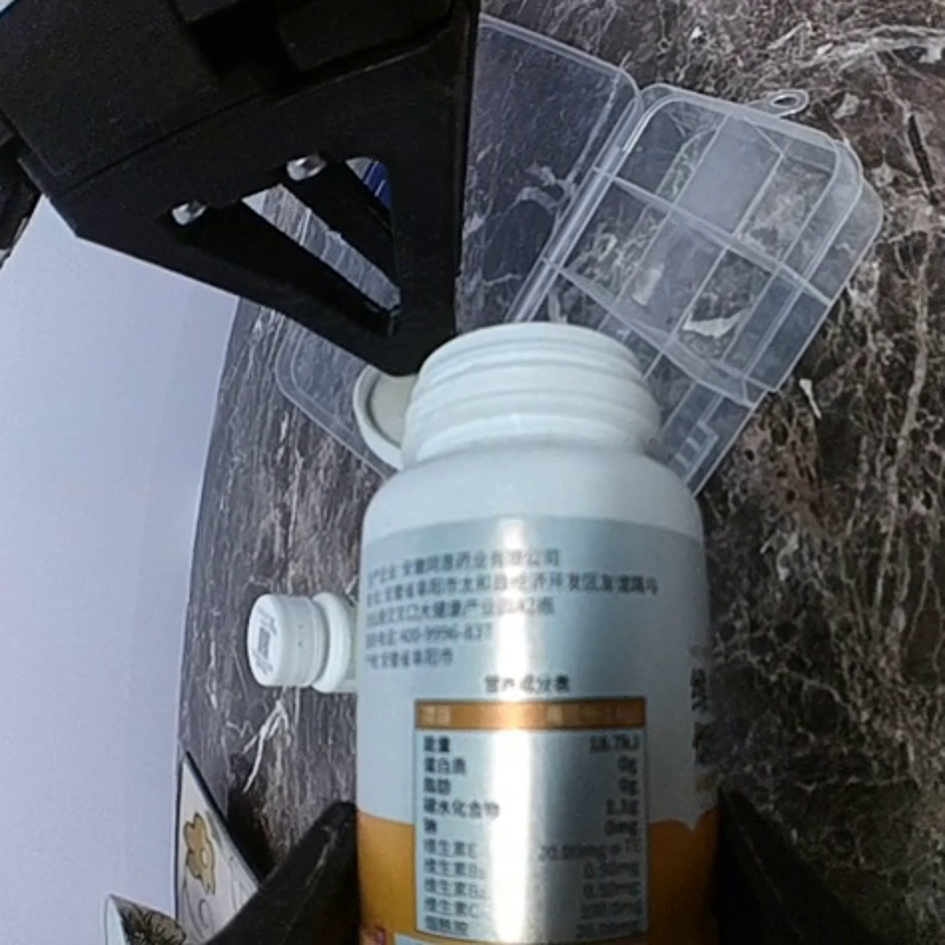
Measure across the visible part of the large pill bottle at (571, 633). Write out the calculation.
Physical span ~ 4.3 cm
Edges: (359, 633), (706, 633)
Apparent span = 706 - 359 = 347 px
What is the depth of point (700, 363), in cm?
13.9
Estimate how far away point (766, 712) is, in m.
0.11
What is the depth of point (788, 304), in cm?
12.1
